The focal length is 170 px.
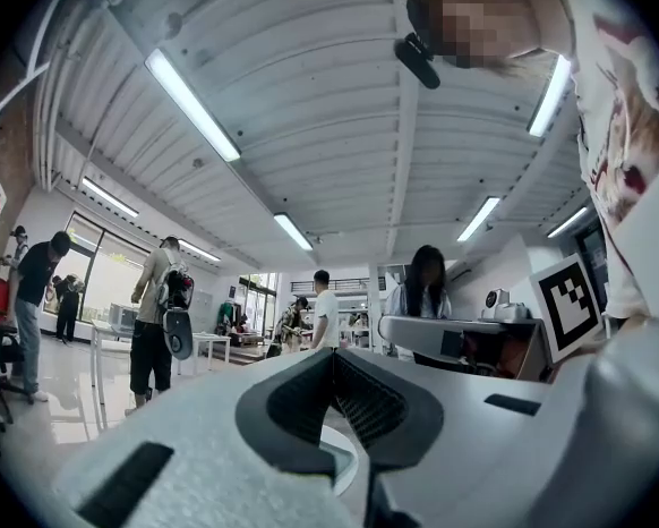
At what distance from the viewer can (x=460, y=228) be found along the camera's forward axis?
123.72 inches

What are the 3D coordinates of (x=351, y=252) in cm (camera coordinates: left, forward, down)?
(-56.9, 438.1, -30.9)

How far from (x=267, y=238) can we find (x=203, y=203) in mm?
1535

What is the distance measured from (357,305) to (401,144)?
344.7 cm

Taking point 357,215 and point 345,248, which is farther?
point 345,248

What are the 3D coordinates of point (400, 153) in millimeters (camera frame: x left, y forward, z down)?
(-800, 1668, -1260)

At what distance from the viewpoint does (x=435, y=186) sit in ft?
7.15

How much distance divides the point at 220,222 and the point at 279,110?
8.346 ft

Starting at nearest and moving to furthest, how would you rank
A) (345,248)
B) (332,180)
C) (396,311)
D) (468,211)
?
(396,311), (332,180), (468,211), (345,248)

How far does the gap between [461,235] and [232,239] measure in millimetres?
4779

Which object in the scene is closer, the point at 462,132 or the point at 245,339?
the point at 462,132

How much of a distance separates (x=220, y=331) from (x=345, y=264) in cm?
336.8

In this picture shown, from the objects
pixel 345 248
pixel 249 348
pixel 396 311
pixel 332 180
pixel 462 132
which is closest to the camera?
pixel 396 311

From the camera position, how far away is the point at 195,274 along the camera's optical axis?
4430mm

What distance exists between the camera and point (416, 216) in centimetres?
290.9

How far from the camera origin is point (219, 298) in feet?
17.21

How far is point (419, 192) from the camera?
91.90 inches

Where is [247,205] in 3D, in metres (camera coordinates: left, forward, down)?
(1.391, 2.669, -0.992)

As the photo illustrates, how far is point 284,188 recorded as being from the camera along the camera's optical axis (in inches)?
92.17

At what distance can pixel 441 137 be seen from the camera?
4.830 ft

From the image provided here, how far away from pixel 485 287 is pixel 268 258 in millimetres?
6637

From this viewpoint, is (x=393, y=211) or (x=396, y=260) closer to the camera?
(x=393, y=211)

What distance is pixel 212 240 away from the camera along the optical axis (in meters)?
3.52
